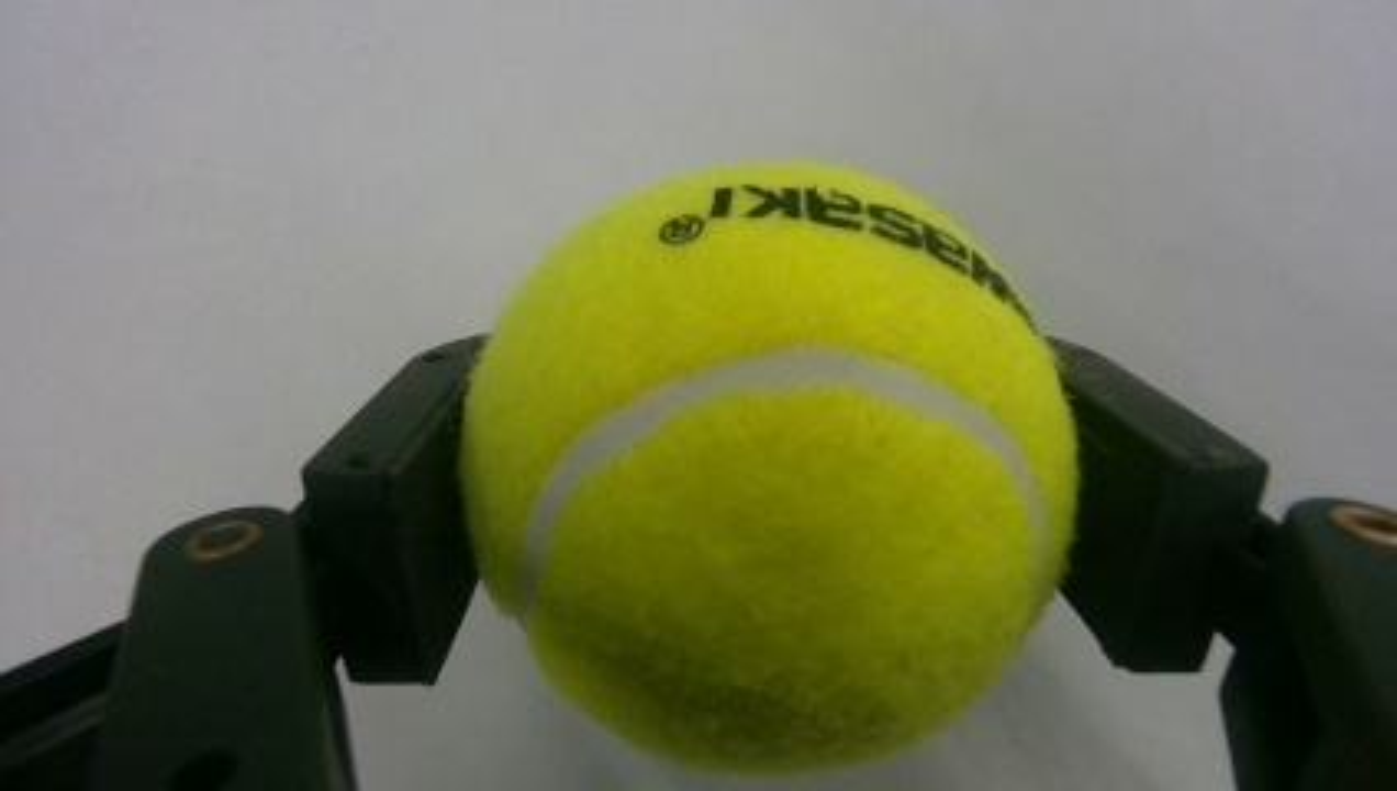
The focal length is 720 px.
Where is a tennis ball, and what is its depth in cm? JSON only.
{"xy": [769, 453], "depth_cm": 6.0}
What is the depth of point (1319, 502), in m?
0.068
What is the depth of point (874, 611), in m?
0.062
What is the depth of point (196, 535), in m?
0.069
